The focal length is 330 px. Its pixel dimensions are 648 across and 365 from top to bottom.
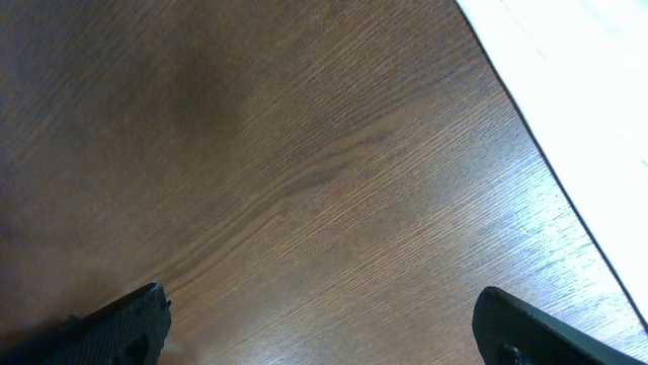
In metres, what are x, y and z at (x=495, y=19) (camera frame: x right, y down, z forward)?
(0.114, -0.106, 0.213)

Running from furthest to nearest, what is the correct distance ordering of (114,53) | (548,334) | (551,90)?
1. (114,53)
2. (551,90)
3. (548,334)

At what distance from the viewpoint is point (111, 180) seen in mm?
278

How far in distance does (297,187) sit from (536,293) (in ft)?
0.664

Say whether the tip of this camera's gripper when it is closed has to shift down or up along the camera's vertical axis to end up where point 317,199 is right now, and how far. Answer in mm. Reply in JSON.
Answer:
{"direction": "up", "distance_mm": 21}

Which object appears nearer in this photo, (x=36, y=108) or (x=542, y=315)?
(x=542, y=315)

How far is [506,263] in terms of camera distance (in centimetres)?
24.9

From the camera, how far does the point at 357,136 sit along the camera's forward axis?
0.242m

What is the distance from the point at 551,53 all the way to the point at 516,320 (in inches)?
8.22

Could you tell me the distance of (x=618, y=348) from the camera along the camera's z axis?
0.253m

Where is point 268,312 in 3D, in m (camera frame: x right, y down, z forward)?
(-0.046, 0.115, 0.287)

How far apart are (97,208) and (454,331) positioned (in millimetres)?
321

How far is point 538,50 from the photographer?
0.214 meters

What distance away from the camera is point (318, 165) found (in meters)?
0.251

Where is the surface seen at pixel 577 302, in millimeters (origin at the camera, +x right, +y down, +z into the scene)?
(196, 93, 249)

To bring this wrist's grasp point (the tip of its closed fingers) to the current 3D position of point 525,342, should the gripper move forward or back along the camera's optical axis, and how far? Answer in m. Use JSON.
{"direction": "back", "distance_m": 0.022}

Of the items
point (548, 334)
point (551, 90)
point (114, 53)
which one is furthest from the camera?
point (114, 53)

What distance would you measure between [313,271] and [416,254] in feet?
0.276

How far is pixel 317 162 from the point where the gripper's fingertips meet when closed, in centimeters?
16.4

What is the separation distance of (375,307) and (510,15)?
0.769ft

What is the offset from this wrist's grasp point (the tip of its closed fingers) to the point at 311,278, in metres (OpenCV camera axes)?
(-0.008, 0.046, 0.179)

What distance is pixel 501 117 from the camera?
22.6 cm

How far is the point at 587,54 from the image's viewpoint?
0.211 metres

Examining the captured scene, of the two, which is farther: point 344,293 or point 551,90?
point 344,293

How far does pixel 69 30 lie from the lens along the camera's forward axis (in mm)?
253

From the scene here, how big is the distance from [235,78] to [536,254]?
26.1 cm
